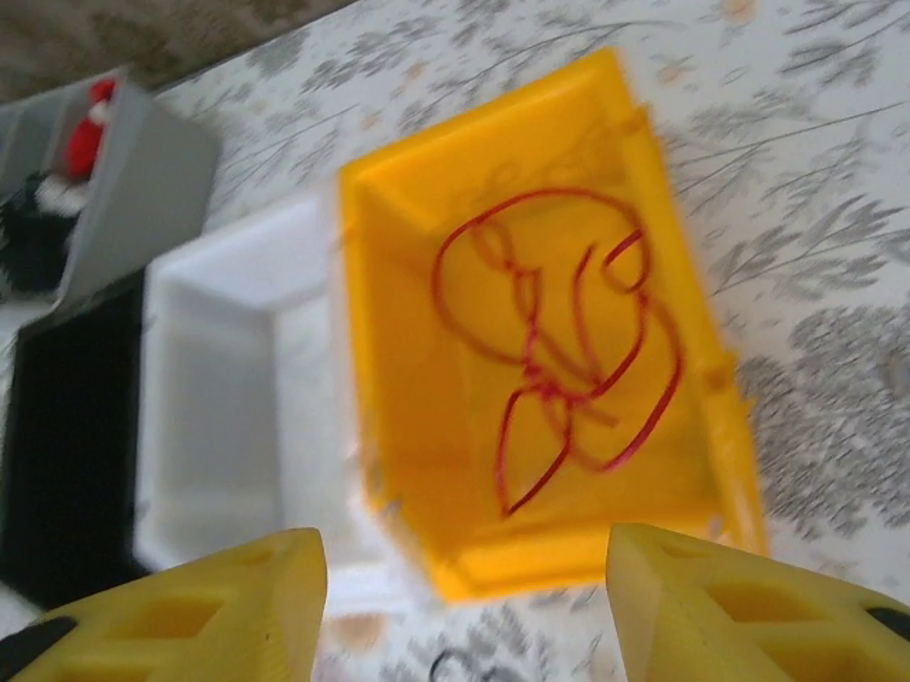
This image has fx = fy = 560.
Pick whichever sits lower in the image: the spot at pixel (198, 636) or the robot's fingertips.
The spot at pixel (198, 636).
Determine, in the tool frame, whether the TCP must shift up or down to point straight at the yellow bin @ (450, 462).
Down.
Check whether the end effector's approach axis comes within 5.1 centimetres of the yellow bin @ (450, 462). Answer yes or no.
No.
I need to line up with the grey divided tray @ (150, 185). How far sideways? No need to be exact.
20 centimetres to the left.
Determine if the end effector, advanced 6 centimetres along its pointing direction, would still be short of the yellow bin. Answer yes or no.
Yes.
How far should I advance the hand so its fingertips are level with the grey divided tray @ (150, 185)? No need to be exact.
~30 centimetres.
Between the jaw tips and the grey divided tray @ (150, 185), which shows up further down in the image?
The jaw tips.
